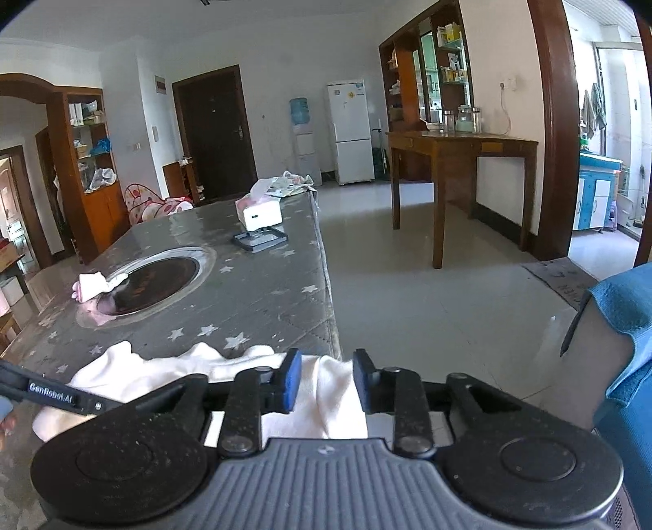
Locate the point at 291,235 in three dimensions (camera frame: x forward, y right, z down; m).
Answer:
(0.613, -0.068, -0.095)

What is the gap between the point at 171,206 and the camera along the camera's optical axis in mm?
2864

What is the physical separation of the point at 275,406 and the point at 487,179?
2553 mm

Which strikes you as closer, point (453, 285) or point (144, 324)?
point (144, 324)

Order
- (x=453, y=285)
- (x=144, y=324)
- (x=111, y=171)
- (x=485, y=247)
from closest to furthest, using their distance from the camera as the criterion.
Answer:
(x=144, y=324)
(x=453, y=285)
(x=485, y=247)
(x=111, y=171)

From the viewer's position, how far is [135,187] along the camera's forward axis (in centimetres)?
320.4

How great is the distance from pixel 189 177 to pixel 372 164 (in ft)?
8.37

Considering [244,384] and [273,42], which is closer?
[244,384]

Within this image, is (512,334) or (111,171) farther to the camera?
(111,171)

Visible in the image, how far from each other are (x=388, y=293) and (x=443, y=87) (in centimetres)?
230.2

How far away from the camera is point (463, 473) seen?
0.04 meters

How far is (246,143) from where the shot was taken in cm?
406.8

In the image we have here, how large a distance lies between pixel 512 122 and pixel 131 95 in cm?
405.0

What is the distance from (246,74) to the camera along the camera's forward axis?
3.52m

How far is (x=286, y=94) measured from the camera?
3.73 meters

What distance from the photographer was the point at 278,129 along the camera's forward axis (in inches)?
156.45

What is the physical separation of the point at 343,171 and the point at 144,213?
8.501 ft

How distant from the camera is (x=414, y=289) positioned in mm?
1604

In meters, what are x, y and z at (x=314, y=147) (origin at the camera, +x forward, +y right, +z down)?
(4.068, -0.151, -1.939)

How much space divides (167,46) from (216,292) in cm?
492.7

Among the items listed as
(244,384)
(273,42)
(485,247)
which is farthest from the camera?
(273,42)

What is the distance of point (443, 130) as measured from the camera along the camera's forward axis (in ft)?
5.88

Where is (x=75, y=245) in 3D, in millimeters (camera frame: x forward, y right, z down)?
(2893, -3211, -475)
